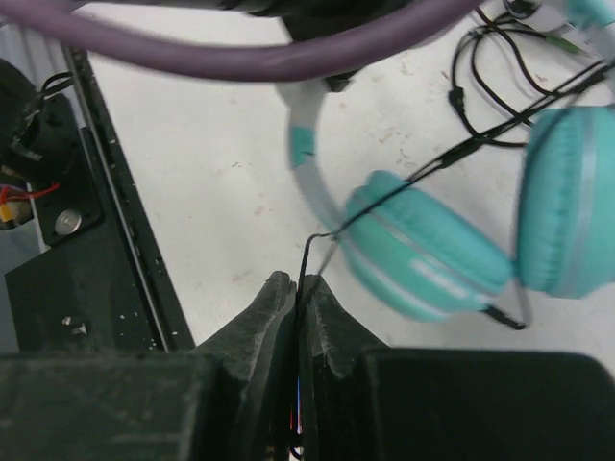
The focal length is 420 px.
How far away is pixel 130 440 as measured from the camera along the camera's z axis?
0.029 meters

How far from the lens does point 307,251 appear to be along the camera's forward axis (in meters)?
0.385

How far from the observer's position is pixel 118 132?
19.24 inches

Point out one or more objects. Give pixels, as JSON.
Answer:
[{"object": "thin black cable", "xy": [438, 158]}]

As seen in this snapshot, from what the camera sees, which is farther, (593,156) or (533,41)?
(533,41)

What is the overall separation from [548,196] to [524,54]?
324 millimetres

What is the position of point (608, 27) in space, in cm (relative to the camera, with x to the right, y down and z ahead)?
(13.2, -8.9, 18.1)

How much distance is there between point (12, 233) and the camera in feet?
1.517

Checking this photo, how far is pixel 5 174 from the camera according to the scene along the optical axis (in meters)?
0.491

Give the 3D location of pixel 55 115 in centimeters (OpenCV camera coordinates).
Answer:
(-30.7, -14.0, 50.0)

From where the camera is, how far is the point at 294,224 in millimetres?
407

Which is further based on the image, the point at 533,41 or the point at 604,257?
the point at 533,41

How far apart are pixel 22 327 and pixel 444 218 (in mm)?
426

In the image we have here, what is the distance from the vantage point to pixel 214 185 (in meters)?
0.439

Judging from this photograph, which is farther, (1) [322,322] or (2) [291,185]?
(2) [291,185]

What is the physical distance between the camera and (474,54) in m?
0.428

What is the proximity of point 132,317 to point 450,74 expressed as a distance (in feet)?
1.328

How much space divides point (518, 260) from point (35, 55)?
0.650 m
